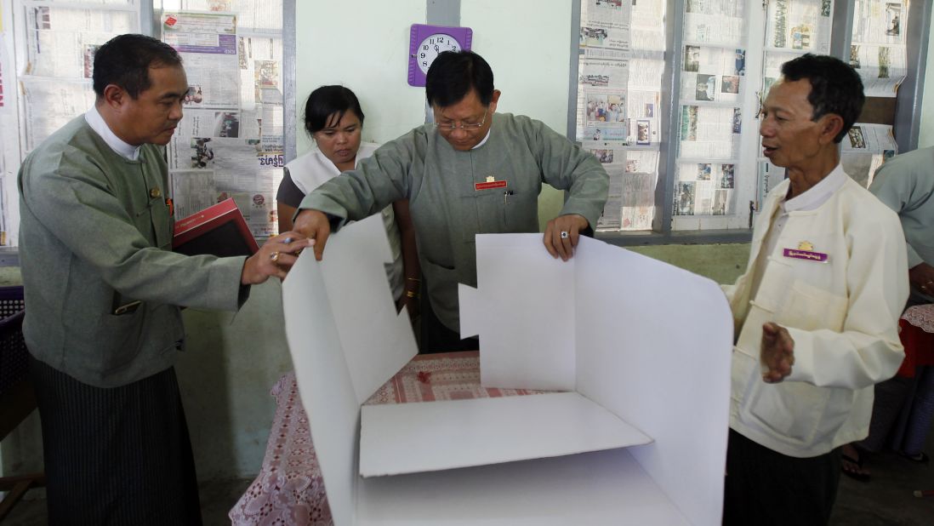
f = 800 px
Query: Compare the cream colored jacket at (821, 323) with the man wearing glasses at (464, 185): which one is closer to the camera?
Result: I'd say the cream colored jacket.
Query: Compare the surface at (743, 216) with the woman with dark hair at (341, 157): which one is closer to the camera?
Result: I'd say the woman with dark hair at (341, 157).
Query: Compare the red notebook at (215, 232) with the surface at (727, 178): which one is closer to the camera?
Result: I'd say the red notebook at (215, 232).
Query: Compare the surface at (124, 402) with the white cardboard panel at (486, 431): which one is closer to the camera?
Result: I'd say the white cardboard panel at (486, 431).
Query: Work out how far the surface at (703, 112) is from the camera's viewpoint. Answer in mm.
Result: Estimated at 3094 millimetres.
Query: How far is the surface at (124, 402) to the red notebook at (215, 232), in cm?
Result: 44.9 centimetres or so.
